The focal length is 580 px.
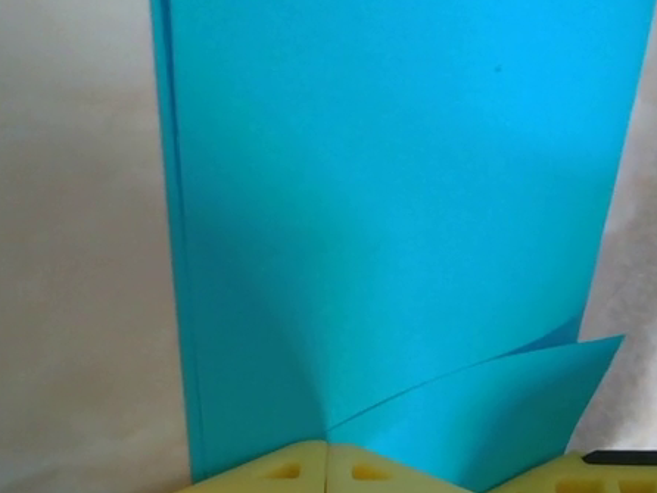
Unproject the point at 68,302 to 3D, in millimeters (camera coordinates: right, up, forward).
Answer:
(-28, -6, 61)

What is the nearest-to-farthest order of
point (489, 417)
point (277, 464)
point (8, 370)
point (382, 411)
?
1. point (8, 370)
2. point (277, 464)
3. point (382, 411)
4. point (489, 417)

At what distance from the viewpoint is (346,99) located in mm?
78

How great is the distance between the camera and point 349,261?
8.6 centimetres

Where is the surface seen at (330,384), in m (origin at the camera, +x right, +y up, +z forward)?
(0.000, -0.022, 0.091)

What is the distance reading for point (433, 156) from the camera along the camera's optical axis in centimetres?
9.1

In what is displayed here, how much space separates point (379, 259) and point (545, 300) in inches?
2.19

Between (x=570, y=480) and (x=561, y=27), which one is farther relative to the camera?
(x=570, y=480)

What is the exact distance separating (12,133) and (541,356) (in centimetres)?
11.7

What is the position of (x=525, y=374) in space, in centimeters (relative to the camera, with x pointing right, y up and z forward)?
(4.4, -2.9, 13.0)

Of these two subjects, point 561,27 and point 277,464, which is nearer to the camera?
point 277,464

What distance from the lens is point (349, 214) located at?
0.274ft

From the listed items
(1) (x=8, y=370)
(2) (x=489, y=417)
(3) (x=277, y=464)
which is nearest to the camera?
(1) (x=8, y=370)

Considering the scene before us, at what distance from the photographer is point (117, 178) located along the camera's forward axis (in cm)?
6.1

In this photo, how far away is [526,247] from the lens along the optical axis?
11.6cm

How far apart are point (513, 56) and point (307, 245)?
0.05 meters

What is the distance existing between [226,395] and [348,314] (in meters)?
0.02

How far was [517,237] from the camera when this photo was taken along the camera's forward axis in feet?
0.37

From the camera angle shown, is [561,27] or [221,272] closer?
[221,272]

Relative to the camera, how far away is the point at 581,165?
121 millimetres

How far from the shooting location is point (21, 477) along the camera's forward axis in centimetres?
6.3

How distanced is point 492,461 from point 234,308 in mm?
86

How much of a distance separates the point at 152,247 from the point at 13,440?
0.084ft
